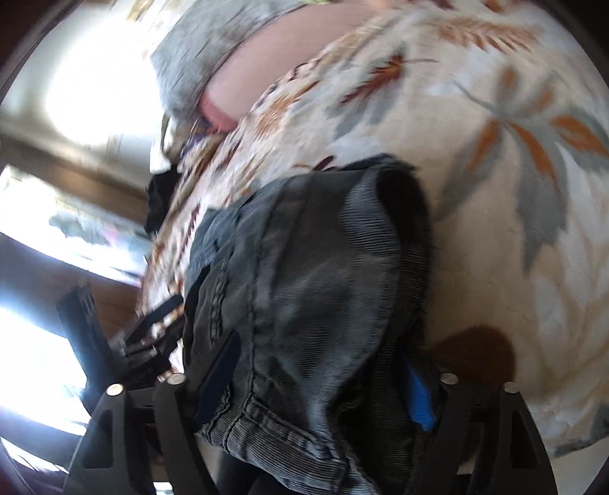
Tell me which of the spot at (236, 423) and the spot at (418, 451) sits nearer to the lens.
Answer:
The spot at (418, 451).
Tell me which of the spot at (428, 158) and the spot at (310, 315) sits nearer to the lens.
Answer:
The spot at (310, 315).
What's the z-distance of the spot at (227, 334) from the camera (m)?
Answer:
0.099 m from the camera.
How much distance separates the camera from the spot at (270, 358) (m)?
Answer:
The spot at (270, 358) sits about 0.111 m away.
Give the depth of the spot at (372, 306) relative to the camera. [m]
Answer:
I'd estimate 0.092 m.
